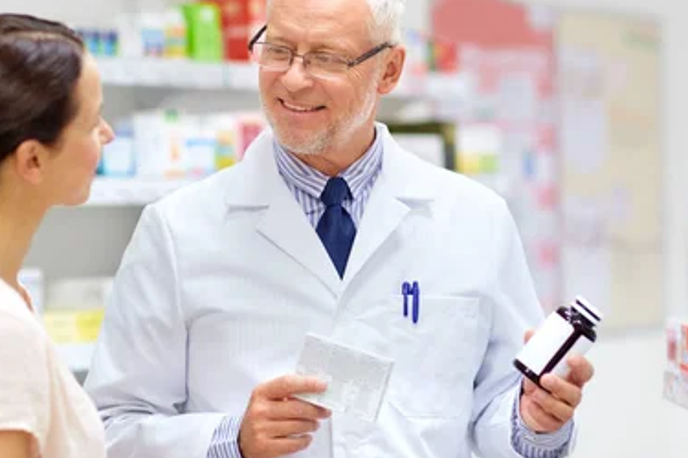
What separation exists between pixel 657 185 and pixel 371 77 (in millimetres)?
4301

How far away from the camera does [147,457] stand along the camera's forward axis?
2171 millimetres

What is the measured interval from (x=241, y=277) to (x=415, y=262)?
33cm

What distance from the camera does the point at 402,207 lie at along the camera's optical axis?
92.0 inches

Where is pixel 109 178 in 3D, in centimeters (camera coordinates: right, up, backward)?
(-74, 16, -379)

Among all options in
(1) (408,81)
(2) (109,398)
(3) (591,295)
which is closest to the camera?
(2) (109,398)

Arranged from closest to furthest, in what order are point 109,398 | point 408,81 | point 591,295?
point 109,398 → point 408,81 → point 591,295

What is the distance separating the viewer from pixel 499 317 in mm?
2398

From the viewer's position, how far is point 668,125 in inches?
248

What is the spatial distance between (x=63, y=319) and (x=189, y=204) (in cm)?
156

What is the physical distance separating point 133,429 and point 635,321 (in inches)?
173

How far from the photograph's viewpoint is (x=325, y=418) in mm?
2147

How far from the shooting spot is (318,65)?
7.24ft

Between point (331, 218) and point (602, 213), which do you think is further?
point (602, 213)

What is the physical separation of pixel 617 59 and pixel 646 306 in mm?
1253

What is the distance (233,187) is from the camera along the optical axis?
7.66 ft

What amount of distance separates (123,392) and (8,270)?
2.34 ft

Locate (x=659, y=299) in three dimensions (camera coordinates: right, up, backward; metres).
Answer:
(1.60, -0.36, -6.31)

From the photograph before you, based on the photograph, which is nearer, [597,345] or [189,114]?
[189,114]

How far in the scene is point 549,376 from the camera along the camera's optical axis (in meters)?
2.08

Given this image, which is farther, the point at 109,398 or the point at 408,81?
the point at 408,81

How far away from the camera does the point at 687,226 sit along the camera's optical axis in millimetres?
6387

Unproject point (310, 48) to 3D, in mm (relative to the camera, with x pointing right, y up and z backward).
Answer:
(-60, 328, -2198)
